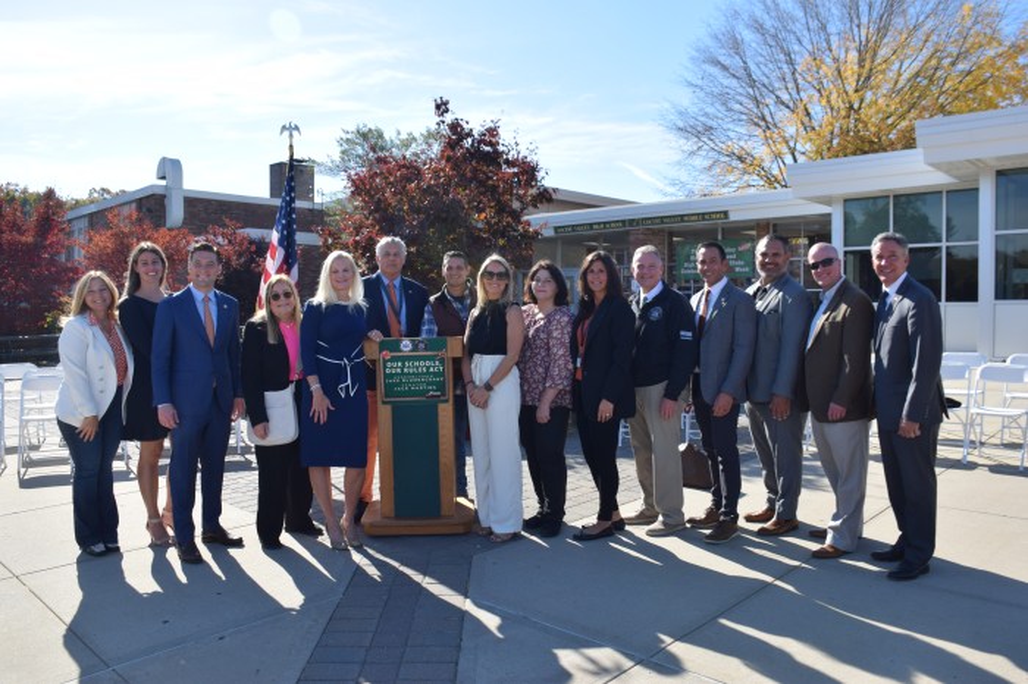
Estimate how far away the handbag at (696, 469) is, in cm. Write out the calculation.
Edge pixels: (692, 442), (696, 490)
Actual span ~ 34.9 cm
Span in pixels = sqrt((696 - 692)**2 + (490 - 442)**2) = 48 px
Focal length ~ 800 px
Depth = focal length * actual span / span in pixels = 800 * 34.9 / 48 = 581.7 cm
